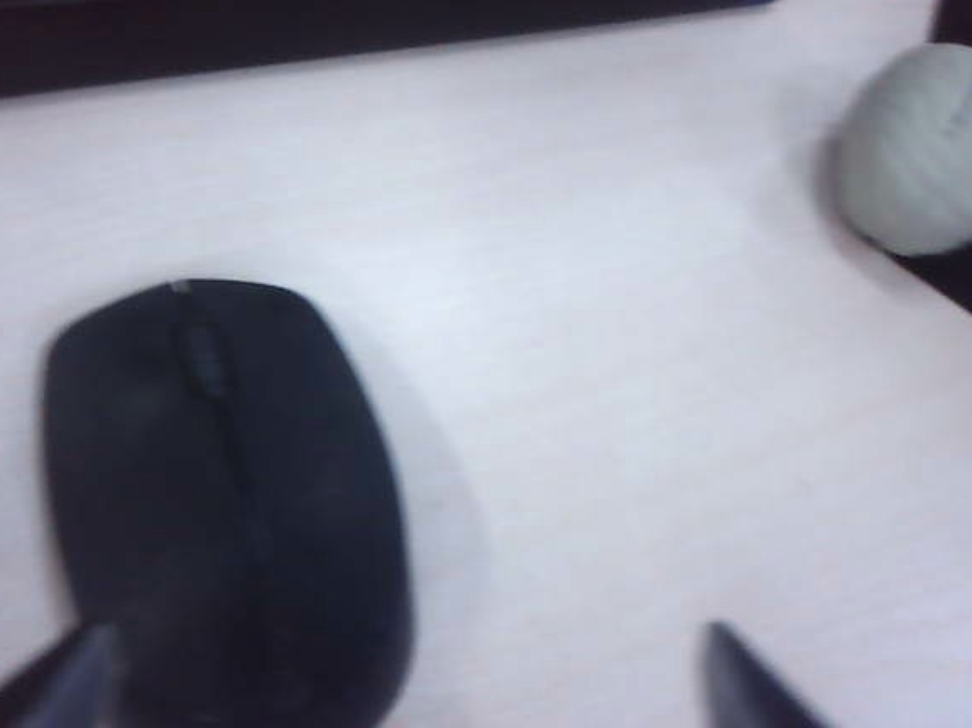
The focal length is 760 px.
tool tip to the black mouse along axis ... 1.4 inches
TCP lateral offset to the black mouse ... 1.3 inches left
